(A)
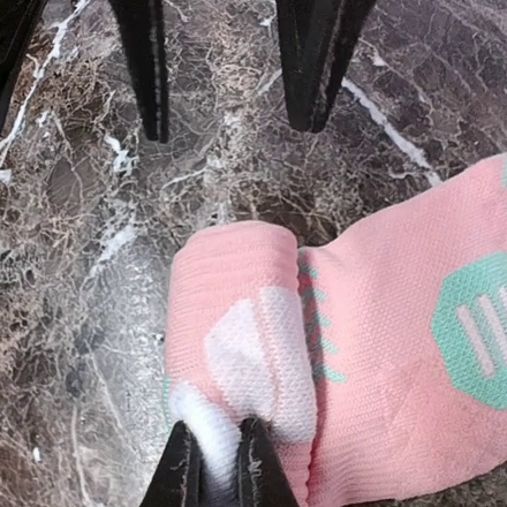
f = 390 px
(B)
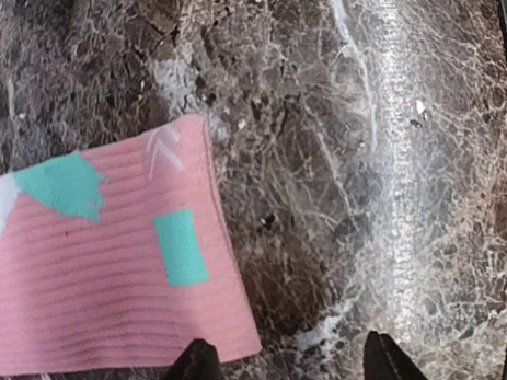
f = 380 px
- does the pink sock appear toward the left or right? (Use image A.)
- right
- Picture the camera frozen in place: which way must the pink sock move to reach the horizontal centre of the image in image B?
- right
